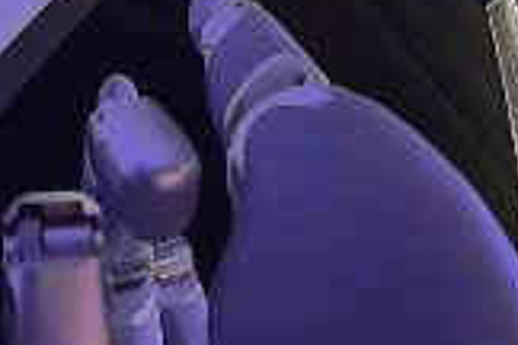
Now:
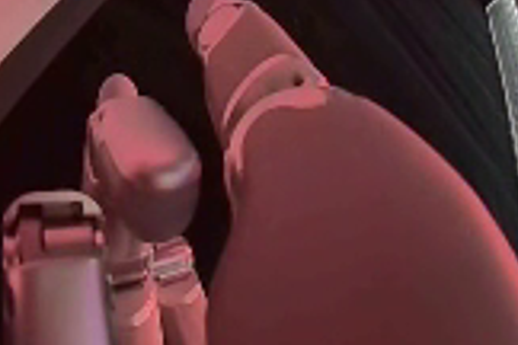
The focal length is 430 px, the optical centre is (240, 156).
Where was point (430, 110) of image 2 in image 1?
[430, 108]
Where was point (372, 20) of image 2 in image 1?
[372, 18]
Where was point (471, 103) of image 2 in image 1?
[471, 102]
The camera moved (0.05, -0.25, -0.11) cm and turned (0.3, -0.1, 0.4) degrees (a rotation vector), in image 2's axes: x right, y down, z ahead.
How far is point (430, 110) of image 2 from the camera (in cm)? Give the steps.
In image 1: (430, 108)
Lens distortion: too large to triangulate
Depth by eye ~ 147.5 cm
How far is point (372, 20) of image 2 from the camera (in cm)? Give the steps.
In image 1: (372, 18)
Lens distortion: too large to triangulate
Depth by eye ~ 148.6 cm
